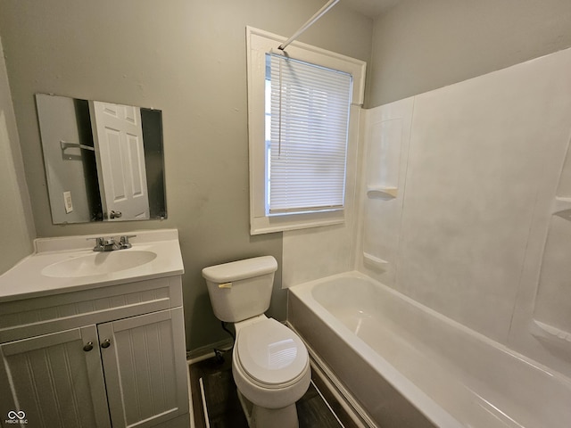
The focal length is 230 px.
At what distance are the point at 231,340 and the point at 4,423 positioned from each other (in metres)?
1.11

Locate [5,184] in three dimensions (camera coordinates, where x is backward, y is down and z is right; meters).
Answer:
(-0.96, -0.13, -1.19)

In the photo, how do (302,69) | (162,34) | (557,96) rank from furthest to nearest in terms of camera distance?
(302,69) > (162,34) > (557,96)

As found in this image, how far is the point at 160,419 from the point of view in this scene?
1.10 meters

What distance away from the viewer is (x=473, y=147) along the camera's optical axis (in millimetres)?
1280

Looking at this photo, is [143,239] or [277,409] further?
[143,239]

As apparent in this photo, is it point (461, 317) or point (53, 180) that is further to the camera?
point (461, 317)

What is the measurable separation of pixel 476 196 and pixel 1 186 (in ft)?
7.52

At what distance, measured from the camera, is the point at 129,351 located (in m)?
0.98

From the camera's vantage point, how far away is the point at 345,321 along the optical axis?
189cm

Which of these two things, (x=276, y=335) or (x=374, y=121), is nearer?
(x=276, y=335)

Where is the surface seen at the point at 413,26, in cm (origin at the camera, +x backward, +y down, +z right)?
(-155, -129, 88)

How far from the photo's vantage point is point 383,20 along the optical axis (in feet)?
5.74

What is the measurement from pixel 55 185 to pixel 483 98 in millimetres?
2287

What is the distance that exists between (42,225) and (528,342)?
8.31 ft

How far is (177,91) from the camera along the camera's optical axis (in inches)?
51.1

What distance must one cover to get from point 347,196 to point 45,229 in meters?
1.96

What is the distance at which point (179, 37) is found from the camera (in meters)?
1.25

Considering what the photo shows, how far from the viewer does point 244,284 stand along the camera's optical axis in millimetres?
1429

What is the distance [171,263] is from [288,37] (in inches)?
63.1

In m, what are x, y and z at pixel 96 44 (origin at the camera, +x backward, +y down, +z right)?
(-1.12, -0.84, -0.93)

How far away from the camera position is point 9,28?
99cm

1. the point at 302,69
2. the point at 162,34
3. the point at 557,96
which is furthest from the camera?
the point at 302,69
